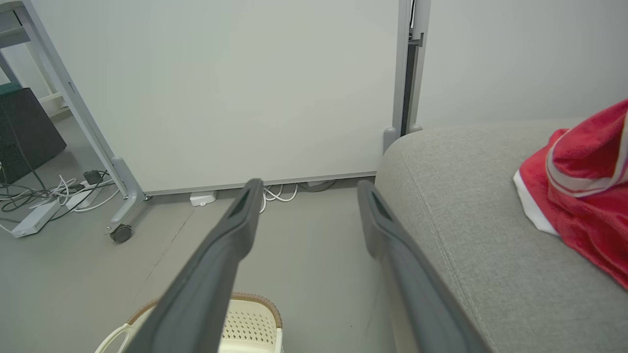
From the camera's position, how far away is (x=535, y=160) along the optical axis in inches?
11.28

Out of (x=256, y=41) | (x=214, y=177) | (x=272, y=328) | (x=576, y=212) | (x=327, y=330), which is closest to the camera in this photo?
(x=576, y=212)

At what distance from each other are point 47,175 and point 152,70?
1.391 meters

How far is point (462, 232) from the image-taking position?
0.259 m

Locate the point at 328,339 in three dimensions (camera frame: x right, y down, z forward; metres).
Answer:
(0.036, 0.346, 0.491)

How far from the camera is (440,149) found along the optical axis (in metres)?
0.397

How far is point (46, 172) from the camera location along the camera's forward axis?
55.25 inches

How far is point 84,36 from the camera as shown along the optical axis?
0.620 m

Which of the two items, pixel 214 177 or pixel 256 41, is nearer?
pixel 256 41

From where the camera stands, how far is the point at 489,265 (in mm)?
221

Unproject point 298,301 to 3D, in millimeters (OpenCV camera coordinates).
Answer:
(-32, 305, 570)

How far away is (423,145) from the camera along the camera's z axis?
0.428 m

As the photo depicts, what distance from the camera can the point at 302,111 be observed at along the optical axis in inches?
28.93

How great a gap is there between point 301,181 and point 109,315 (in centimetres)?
66.0

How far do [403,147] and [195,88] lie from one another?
607mm

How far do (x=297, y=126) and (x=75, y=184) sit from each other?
1.250m

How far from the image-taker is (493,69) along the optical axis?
0.651 metres

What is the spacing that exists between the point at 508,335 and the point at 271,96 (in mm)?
700

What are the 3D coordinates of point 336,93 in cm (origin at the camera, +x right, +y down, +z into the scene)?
(7.2, -23.9, 70.3)

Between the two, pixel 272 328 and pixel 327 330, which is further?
pixel 327 330

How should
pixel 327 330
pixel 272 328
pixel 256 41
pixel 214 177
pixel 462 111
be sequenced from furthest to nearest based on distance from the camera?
pixel 214 177 > pixel 462 111 > pixel 256 41 > pixel 327 330 > pixel 272 328

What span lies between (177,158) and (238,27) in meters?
0.486

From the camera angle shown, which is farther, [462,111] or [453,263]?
[462,111]
